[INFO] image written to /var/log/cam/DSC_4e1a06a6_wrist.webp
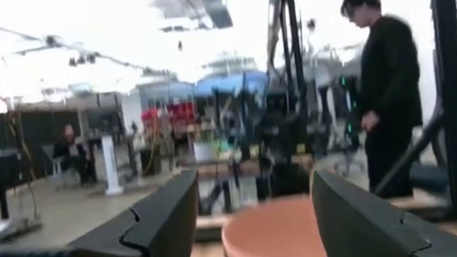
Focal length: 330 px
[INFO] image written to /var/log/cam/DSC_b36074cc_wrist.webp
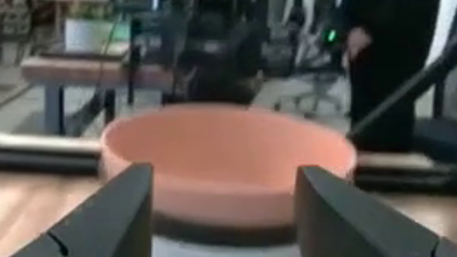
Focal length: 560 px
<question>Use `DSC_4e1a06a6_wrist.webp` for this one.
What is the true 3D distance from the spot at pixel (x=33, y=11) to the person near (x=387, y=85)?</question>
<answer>4.48m</answer>
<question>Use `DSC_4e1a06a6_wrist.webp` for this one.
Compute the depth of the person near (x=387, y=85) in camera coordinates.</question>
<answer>1.54m</answer>
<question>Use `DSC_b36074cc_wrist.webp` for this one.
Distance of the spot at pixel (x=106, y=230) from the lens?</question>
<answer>0.08m</answer>
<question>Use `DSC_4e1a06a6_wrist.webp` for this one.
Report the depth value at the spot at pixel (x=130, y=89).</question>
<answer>5.44m</answer>
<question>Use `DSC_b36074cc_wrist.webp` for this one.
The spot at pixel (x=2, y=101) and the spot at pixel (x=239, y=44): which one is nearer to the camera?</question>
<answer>the spot at pixel (x=239, y=44)</answer>
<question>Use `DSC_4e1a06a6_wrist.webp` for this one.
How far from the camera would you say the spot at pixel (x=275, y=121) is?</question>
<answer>0.60m</answer>
